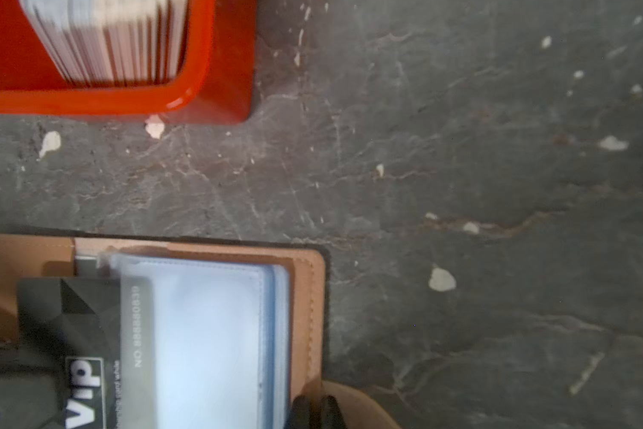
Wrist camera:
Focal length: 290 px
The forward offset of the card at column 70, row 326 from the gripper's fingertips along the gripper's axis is 2 cm.
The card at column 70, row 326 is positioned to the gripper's left.
